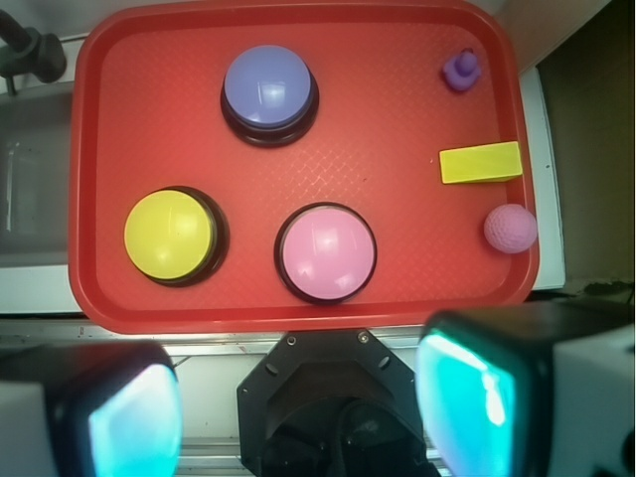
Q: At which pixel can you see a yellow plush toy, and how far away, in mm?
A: not in the image
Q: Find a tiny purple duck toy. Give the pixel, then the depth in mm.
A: (462, 71), 288 mm
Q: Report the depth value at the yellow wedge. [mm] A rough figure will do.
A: around 286 mm
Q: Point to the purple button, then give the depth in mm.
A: (268, 92), 270 mm
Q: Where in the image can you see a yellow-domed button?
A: (171, 237)
